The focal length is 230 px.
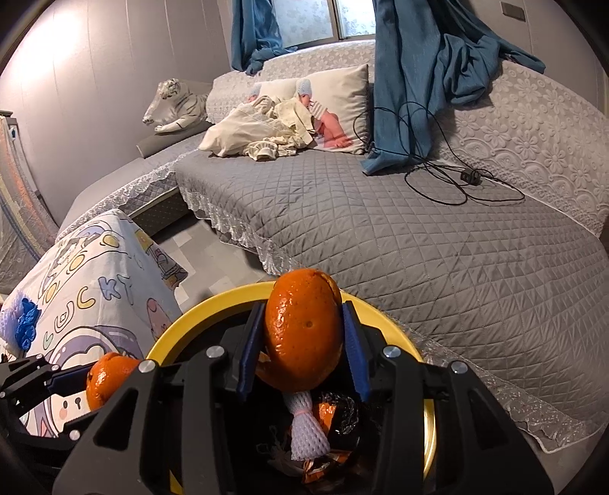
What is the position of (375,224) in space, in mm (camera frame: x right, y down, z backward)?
(141, -45, -447)

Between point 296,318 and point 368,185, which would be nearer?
point 296,318

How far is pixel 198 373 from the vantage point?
63 mm

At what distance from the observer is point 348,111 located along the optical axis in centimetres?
75.6

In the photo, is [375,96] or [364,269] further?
[375,96]

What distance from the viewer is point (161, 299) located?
49.3 centimetres

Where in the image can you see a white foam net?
[306, 430]

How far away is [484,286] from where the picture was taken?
11.68 inches

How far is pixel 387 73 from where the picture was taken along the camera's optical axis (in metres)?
0.65

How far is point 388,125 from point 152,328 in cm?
90.4

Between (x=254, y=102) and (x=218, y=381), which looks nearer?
(x=218, y=381)

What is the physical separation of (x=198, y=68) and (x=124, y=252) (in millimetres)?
2279

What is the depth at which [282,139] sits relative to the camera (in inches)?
33.43

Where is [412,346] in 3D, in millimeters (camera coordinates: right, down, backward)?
(88, 81, -165)

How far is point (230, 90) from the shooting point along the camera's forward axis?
147.4 cm

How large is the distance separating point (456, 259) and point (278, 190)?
468 mm

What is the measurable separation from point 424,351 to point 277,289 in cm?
38.1

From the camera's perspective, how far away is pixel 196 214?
1150mm
